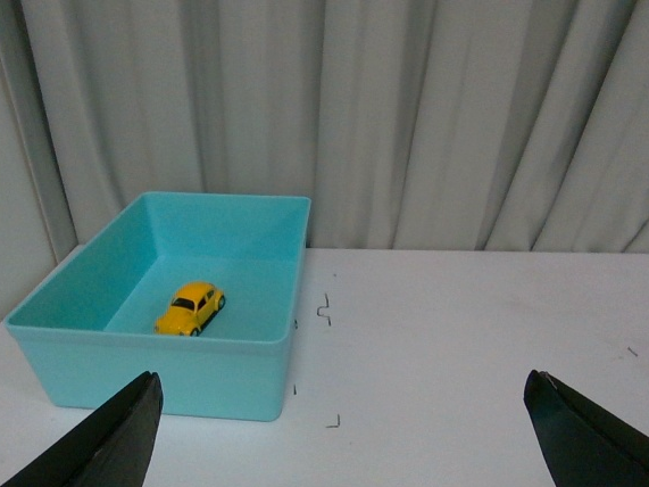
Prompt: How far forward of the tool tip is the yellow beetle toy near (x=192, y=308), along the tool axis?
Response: Something like 13 in.

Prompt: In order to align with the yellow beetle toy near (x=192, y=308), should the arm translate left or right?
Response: Left.

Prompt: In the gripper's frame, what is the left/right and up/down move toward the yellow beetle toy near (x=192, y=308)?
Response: Go 5 in left and 8 in down.

